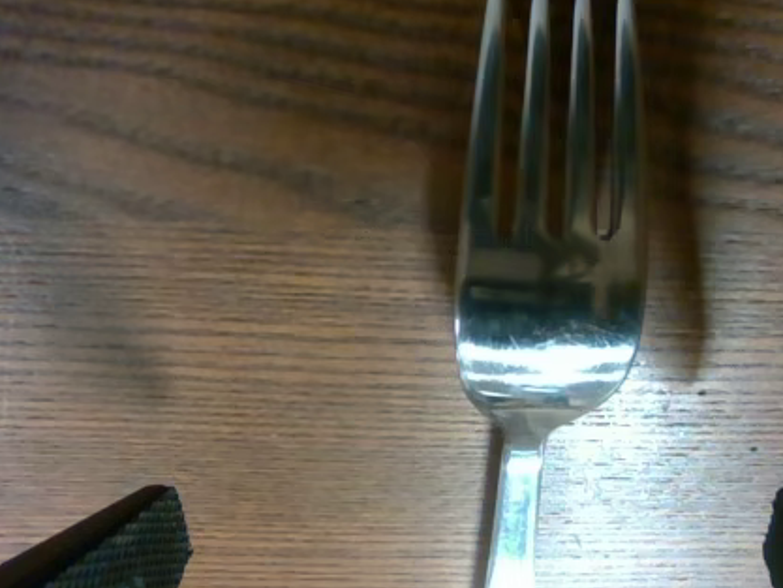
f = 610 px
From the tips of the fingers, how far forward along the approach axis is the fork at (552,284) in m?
approximately 0.006m
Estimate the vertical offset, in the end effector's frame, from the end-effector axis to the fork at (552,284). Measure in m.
0.037m up
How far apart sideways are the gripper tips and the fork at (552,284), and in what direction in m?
0.012m right
